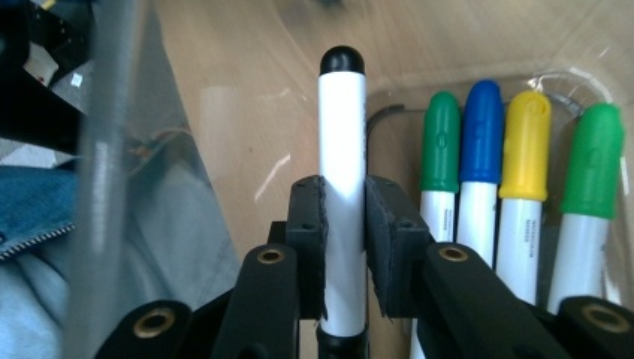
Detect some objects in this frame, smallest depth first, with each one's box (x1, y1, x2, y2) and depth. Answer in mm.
1. green marker: [549, 103, 624, 313]; 127 mm
2. yellow marker: [495, 91, 550, 304]; 132 mm
3. blue marker: [456, 81, 504, 266]; 142 mm
4. green marker: [410, 91, 461, 358]; 146 mm
5. clear plastic container: [66, 0, 634, 358]; 203 mm

